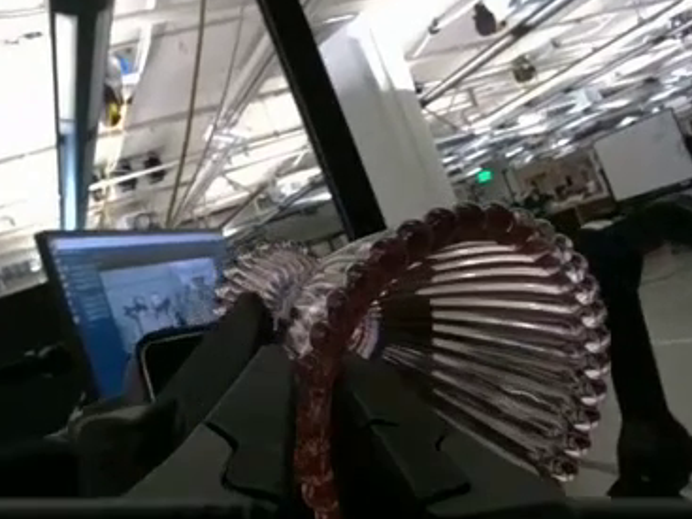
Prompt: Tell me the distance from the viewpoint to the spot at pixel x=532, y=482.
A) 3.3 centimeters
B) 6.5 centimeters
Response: B

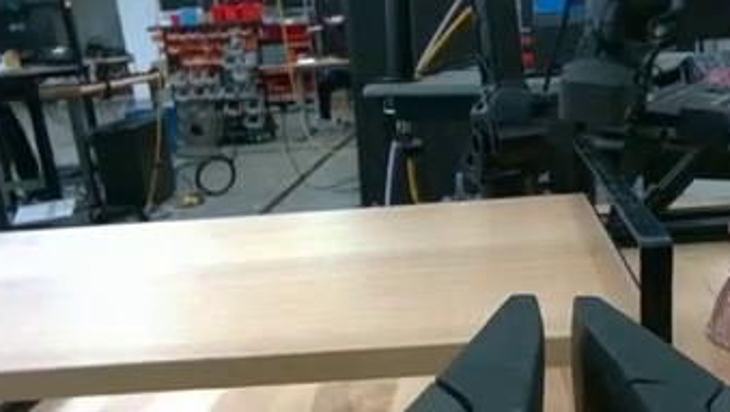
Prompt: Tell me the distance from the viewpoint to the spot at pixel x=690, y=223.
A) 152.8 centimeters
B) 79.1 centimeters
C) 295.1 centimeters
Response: B

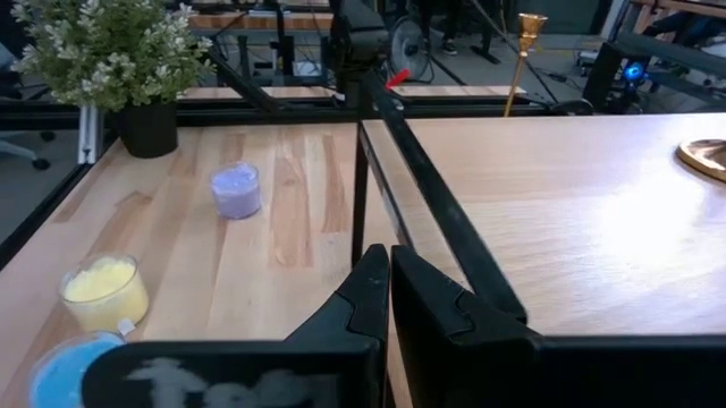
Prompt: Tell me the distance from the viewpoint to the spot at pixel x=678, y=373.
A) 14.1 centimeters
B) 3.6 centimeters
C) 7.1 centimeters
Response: B

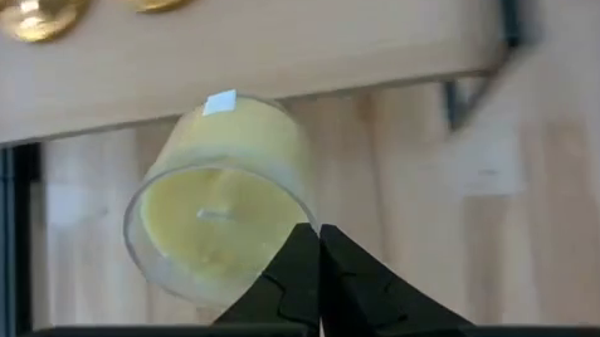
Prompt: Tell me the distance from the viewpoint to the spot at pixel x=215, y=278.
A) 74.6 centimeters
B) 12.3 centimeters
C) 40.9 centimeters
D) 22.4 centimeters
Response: B

